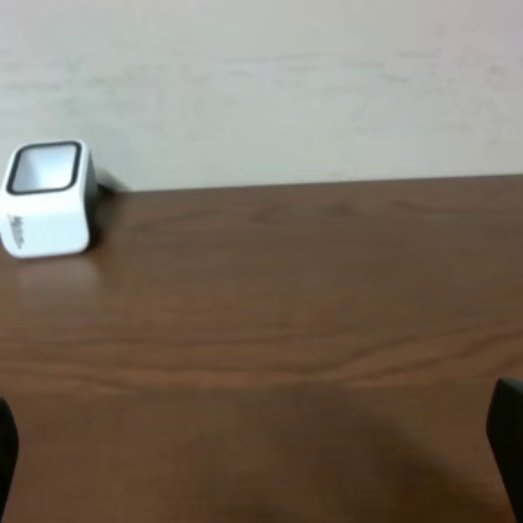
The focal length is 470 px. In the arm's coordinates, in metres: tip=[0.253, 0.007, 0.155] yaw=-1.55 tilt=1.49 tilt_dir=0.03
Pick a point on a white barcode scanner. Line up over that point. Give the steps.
White barcode scanner: pixel (45, 201)
Where the gripper would land: below the picture
Gap right in the picture ≈ -0.199 m
Gap up in the picture ≈ 0.363 m
Picture right, in the arm's axes = (cos(yaw), sin(yaw)) = (cos(-1.55), sin(-1.55)) = (0.021, -1.000)
Picture up, in the arm's axes = (-sin(yaw), cos(yaw)) = (1.000, 0.021)
Move = gap right × picture right + gap up × picture up = -0.199 × (0.021, -1.000) + 0.363 × (1.000, 0.021) = (0.359, 0.207) m
New position = tip + move = (0.253, 0.007) + (0.359, 0.207) = (0.612, 0.214) m
Length of the move = √(0.359² + 0.207²) = 0.414 m
Lined up before moving (within 0.02 m)? 0.414 ≥ 0.02, so no
